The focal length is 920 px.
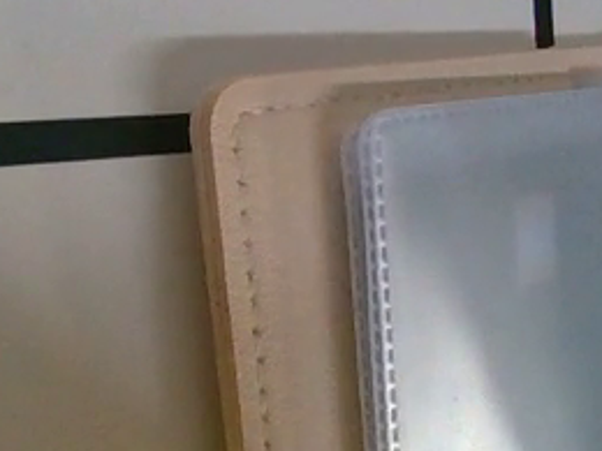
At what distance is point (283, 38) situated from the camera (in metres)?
0.10

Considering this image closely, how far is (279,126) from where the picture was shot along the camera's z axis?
0.10m

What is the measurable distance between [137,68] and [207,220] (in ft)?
0.06

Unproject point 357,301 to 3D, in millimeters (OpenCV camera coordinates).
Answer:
(6, 8, 98)

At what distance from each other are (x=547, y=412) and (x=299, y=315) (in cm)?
4.0

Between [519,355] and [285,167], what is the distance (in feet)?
0.13

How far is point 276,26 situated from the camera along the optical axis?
100 mm

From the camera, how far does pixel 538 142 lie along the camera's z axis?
113mm

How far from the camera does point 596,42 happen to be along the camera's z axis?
133 millimetres

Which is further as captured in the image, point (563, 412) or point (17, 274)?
point (563, 412)

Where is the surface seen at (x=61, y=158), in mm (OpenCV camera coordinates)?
(-22, -6, 86)

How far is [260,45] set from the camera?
9.9cm

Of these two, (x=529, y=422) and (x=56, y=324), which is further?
(x=529, y=422)

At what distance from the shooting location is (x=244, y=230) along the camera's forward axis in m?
0.09

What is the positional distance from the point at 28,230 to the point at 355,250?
3.4 cm

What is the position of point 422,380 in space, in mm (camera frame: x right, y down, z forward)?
(14, 17, 102)

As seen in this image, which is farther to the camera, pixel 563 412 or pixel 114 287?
pixel 563 412

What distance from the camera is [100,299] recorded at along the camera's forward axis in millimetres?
88

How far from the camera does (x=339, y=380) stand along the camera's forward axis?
0.325 feet

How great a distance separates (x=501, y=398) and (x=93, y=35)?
6.3cm
